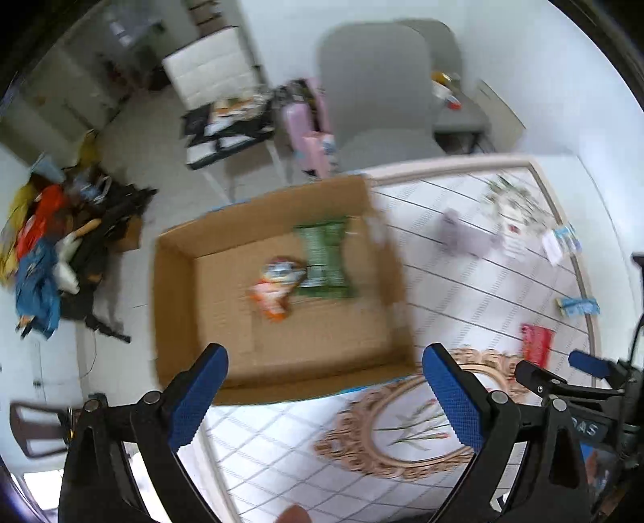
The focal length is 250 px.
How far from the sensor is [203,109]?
0.936m

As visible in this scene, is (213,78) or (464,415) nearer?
(464,415)

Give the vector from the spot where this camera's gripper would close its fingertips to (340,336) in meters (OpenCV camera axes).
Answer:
(0.025, 0.056, 0.218)

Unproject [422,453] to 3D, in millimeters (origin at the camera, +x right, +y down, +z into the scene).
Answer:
(154, 281, 288)

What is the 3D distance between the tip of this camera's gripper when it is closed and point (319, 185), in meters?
0.233

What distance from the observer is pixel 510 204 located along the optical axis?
0.372 m

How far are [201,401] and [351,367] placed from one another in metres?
0.280

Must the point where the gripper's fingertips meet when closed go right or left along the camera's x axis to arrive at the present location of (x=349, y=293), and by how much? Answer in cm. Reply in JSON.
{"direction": "right", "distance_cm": 3.6}

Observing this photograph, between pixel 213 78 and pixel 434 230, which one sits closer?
pixel 434 230

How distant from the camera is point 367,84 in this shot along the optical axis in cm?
60.8

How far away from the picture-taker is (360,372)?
0.314 metres

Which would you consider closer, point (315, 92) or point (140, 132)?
point (315, 92)

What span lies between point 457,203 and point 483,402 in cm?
41.1

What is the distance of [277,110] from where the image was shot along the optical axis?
903 mm

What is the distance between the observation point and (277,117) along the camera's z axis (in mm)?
945

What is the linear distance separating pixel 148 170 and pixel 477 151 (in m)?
2.379

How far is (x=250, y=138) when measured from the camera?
2.939 ft

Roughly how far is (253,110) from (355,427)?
1.168 metres

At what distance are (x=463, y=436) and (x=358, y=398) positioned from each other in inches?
11.48

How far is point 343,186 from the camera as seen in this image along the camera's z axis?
318mm

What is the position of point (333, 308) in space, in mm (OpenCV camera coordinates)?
(15, 51, 362)

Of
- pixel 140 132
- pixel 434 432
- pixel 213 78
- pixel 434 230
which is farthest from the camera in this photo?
pixel 140 132

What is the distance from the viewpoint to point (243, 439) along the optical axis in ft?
1.079

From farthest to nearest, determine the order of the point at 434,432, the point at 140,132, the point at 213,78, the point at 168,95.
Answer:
the point at 168,95
the point at 140,132
the point at 213,78
the point at 434,432

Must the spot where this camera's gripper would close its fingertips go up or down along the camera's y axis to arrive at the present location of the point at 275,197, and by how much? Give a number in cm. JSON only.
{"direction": "up", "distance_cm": 13.7}

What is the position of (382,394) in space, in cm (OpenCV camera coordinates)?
(8.6, 17.8, 32.5)

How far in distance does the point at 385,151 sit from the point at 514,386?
793 mm
